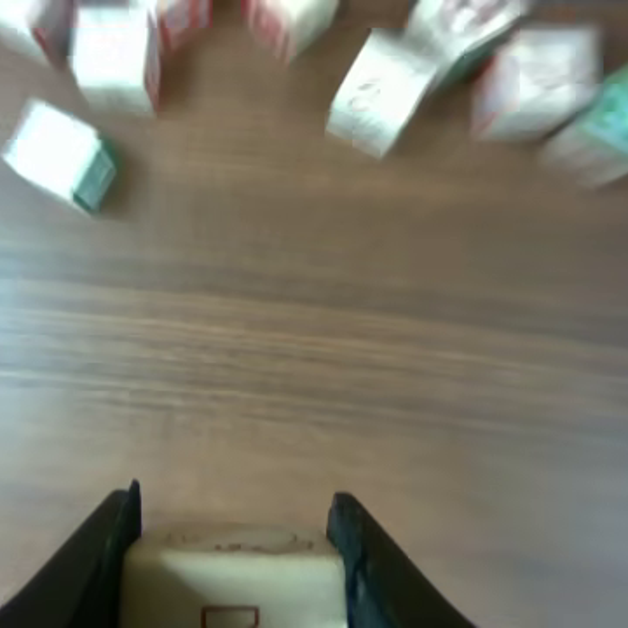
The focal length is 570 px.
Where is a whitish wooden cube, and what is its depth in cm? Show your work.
Location: (211, 576)
Edges: (122, 576), (344, 576)
Size in the image = 344 − 122 = 222 px
True size ≈ 3.0 cm
Distance from the camera = focal length × true size / size in the image = 570 × 3.0 / 222 = 7.7 cm
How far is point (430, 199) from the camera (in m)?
0.256
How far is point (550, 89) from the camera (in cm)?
22.8
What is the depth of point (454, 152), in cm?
25.8
